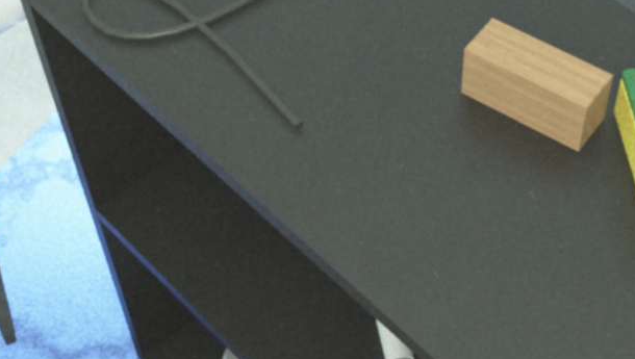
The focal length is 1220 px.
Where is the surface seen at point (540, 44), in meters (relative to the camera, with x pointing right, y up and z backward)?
(0.133, 0.081, -0.724)

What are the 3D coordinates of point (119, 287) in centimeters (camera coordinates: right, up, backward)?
(-18.2, -10.0, -113.0)

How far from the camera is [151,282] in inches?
45.56

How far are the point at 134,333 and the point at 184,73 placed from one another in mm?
478

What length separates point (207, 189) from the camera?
40.83 inches

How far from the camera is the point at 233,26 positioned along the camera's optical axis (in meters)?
0.801

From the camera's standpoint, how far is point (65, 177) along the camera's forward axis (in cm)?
139.1

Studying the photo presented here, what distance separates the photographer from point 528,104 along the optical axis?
2.374 ft

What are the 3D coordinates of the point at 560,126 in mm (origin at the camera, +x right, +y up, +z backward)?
(144, 31, -718)

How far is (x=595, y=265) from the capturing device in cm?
67.6

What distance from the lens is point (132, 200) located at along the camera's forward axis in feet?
3.393

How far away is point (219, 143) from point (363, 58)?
0.364 feet

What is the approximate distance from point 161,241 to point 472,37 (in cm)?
34.8

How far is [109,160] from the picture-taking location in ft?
3.293

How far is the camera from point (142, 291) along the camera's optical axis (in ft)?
3.792
